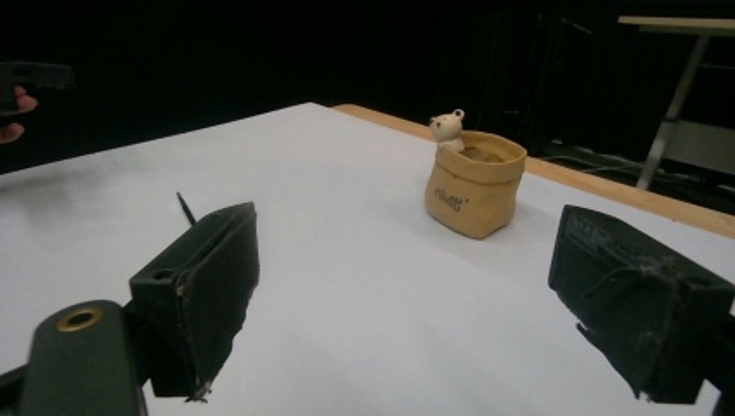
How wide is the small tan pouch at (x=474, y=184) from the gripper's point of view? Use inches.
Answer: 3 in
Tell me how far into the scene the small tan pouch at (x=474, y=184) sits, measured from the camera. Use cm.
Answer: 32 cm
